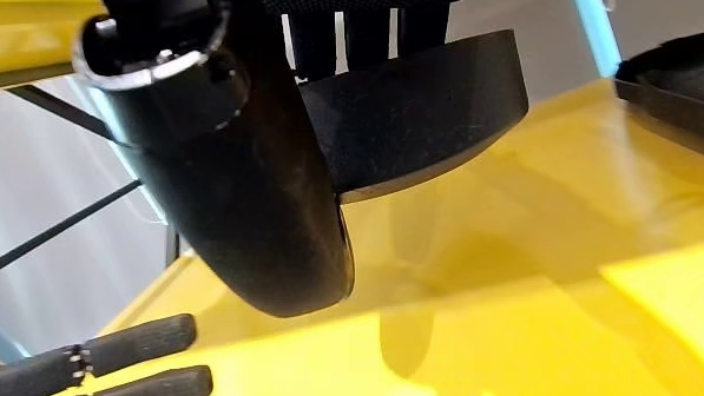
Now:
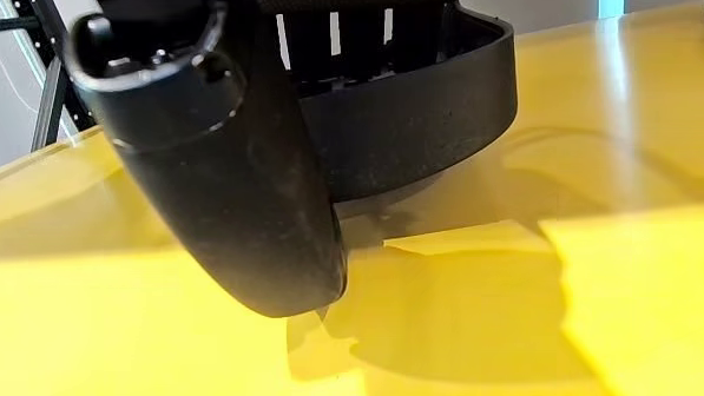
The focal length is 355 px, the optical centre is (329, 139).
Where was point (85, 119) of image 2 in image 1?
hidden
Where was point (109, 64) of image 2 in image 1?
on the gripper
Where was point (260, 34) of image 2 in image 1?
on the gripper
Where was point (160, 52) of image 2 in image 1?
on the gripper
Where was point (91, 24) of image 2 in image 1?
on the gripper
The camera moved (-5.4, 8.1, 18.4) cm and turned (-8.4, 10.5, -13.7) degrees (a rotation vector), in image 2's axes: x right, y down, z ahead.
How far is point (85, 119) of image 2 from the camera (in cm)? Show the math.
Same point in image 1: hidden, so can't triangulate
Depth by eye: about 78.0 cm
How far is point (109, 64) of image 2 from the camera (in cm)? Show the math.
Same point in image 1: it moves with the camera, so can't triangulate
Depth by eye: about 6.0 cm
